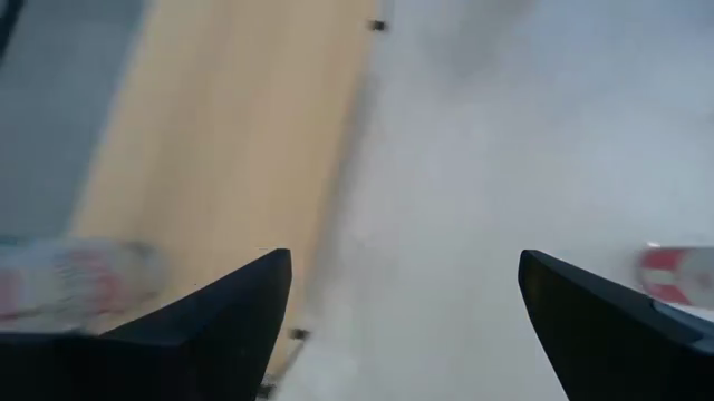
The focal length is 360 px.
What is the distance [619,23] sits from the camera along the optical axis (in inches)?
18.51

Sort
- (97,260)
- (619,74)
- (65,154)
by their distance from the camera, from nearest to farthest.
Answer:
(97,260) < (619,74) < (65,154)

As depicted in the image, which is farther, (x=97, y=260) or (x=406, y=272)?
(x=406, y=272)

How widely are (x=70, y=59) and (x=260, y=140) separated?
155.8 centimetres

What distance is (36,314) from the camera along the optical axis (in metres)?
0.176

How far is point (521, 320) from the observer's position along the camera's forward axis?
0.424 m

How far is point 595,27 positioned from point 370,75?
0.303 m

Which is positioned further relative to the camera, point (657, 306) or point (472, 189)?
point (472, 189)

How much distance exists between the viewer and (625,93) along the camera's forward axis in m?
0.459

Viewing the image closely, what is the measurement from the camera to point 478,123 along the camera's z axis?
17.83 inches

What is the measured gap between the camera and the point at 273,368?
279mm

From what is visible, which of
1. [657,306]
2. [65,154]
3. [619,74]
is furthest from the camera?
[65,154]

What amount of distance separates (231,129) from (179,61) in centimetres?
7.6

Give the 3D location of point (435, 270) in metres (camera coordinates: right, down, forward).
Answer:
(0.090, 0.078, 0.430)

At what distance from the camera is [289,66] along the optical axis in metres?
0.305

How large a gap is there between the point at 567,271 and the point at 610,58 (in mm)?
511

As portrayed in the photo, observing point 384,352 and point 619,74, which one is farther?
point 619,74

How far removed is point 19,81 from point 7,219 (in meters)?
0.523

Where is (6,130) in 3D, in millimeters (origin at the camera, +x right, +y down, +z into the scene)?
(-1312, -274, 1326)

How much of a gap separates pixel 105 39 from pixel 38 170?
55.4 cm

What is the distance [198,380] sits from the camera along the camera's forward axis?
61 mm

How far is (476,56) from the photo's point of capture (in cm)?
46.3

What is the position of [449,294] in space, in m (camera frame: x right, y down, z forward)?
(0.105, 0.106, 0.427)
